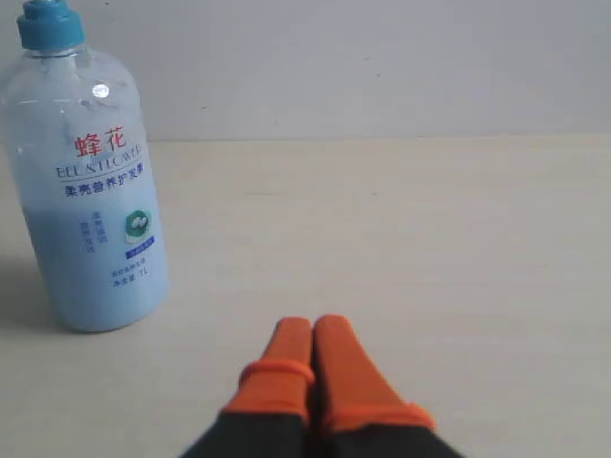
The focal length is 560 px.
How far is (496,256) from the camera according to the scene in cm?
48.2

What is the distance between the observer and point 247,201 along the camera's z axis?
1.865 feet

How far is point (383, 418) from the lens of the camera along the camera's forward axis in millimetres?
80

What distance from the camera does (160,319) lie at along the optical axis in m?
0.42

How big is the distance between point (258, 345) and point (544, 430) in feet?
0.61

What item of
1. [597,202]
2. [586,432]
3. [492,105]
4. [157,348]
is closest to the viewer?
[586,432]

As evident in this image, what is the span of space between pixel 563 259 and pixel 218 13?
428 millimetres

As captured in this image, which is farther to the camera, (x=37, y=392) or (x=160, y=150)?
(x=160, y=150)

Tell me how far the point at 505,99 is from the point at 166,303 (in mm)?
463

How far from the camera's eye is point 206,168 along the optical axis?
63.6cm

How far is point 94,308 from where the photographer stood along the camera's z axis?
398mm

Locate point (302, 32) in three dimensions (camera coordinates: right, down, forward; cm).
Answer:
(-0.4, -21.9, 62.1)

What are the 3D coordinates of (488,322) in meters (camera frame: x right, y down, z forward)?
(0.132, 0.068, 0.413)

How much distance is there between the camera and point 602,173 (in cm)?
61.1

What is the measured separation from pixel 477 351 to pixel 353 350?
316 millimetres

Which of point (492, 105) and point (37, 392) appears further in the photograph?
point (492, 105)

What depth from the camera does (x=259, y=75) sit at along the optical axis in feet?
2.13

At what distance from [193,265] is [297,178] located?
7.03 inches

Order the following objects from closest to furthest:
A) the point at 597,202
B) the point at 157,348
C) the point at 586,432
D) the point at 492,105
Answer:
the point at 586,432
the point at 157,348
the point at 597,202
the point at 492,105

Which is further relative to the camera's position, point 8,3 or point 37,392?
point 8,3

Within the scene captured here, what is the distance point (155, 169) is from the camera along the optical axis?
636mm

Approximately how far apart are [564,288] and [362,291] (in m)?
0.16

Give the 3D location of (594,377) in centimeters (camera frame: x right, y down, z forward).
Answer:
(18.5, 9.5, 36.9)
